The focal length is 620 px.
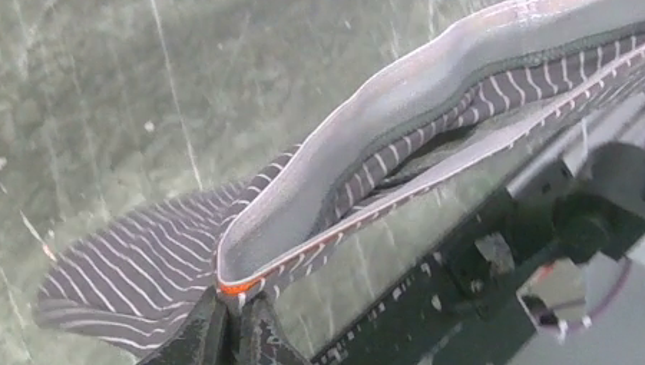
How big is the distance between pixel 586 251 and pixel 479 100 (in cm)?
41.1

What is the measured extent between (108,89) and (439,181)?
0.371 meters

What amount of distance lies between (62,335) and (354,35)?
37.2 centimetres

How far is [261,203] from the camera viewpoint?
14.6 cm

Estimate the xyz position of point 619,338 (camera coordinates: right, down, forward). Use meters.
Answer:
(0.309, 0.164, 0.662)

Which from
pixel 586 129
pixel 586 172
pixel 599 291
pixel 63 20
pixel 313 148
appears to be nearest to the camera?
pixel 313 148

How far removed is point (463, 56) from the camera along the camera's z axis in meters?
0.158

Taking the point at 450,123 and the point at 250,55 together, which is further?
the point at 250,55

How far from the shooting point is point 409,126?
0.156 meters

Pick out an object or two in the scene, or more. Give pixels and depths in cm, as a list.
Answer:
- underwear [462, 65]: 15.8 cm

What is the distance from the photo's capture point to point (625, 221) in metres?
0.497

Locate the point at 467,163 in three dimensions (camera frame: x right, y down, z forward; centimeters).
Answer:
(3.6, -0.4, 16.0)

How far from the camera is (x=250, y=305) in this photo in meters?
0.125

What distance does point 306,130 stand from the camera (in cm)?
54.3

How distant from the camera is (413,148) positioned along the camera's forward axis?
0.159m

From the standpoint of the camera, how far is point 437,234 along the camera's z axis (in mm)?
584

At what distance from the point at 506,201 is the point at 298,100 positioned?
237 mm

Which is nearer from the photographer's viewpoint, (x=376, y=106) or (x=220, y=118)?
(x=376, y=106)
